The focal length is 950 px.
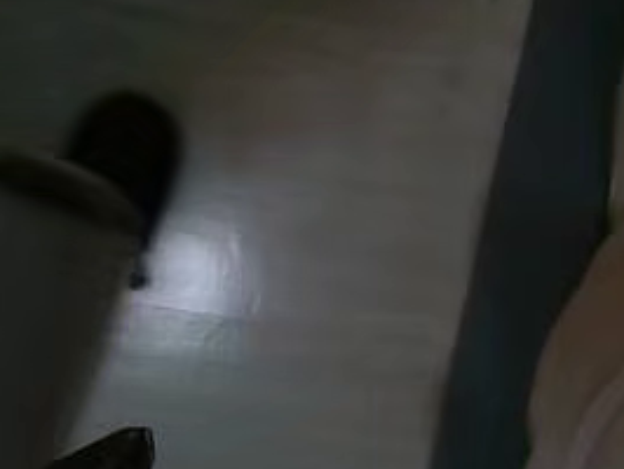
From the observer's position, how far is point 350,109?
0.617m

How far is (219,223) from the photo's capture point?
0.622m

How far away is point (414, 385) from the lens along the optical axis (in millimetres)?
640

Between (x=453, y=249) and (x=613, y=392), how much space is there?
205 millimetres

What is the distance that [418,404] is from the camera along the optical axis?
2.103ft

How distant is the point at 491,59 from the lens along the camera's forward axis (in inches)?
24.27

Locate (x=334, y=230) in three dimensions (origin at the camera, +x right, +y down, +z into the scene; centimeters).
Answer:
(1.5, -0.1, 62.6)

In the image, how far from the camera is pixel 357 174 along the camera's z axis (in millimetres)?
622

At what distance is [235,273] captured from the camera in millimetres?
626

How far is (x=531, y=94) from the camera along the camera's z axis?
61.1cm

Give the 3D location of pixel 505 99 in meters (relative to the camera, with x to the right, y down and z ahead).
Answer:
(0.125, -0.086, 0.619)

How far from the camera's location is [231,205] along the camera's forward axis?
620 millimetres

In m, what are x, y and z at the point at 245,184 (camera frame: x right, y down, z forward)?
(-0.042, -0.031, 0.619)

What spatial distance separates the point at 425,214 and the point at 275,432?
7.02 inches
